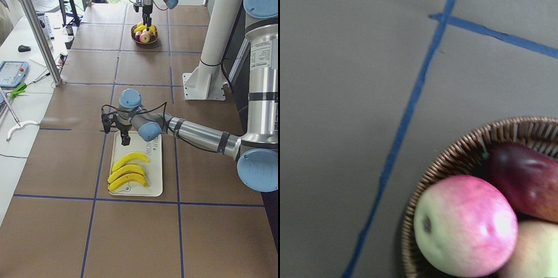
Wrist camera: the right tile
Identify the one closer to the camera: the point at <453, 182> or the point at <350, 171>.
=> The point at <453, 182>
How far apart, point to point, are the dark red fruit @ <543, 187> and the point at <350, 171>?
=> 7.7 inches
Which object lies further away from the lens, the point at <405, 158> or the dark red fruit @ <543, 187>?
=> The point at <405, 158>
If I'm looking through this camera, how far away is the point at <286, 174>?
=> 12.0 inches
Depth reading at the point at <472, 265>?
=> 7.6 inches
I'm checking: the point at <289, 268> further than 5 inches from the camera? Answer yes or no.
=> Yes
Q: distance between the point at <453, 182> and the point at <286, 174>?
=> 7.6 inches
